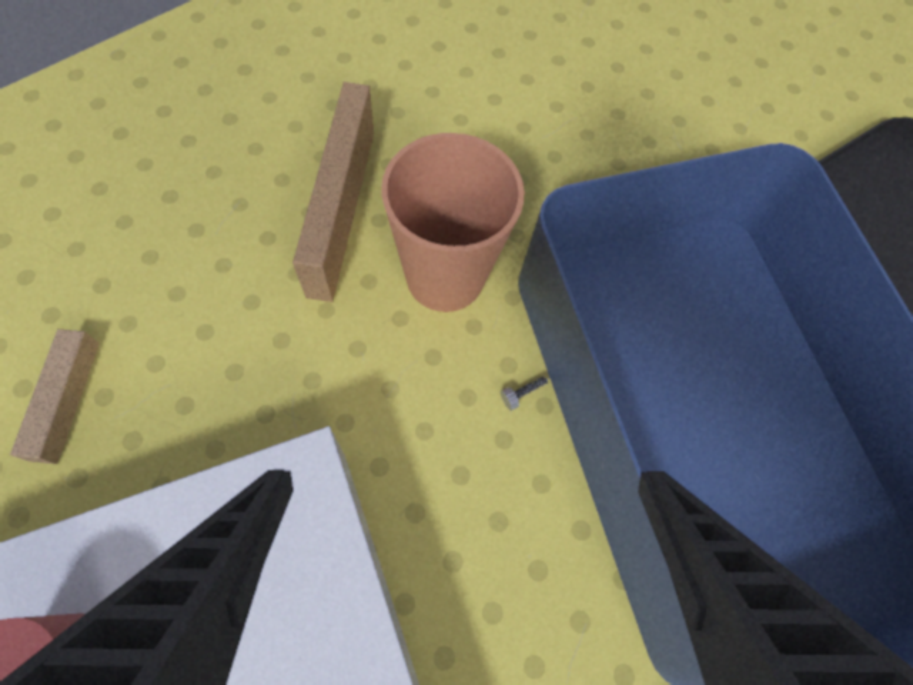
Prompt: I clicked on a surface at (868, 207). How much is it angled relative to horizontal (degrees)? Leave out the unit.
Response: 0

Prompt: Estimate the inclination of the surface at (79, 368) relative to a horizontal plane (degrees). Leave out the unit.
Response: 89

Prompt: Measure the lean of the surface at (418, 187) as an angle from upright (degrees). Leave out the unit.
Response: 7

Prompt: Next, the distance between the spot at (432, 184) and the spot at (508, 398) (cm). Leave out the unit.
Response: 13.7

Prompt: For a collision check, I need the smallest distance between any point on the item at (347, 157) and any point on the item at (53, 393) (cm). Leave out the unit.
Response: 12.9

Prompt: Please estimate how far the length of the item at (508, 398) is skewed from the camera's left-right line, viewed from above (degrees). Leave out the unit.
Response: 29

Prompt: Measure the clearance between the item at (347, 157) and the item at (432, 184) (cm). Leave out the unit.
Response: 3.8

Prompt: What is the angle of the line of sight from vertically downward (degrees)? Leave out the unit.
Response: 22

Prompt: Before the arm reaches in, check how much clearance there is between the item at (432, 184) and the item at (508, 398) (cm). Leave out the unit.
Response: 6.1

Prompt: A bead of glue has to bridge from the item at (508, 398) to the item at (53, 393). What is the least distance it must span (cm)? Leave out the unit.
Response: 25.2

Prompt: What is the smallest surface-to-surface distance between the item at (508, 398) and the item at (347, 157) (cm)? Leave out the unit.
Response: 12.4

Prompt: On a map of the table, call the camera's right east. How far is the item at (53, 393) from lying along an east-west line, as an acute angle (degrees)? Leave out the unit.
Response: 85

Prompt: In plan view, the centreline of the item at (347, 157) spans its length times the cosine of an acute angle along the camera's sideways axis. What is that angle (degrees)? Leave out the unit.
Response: 82

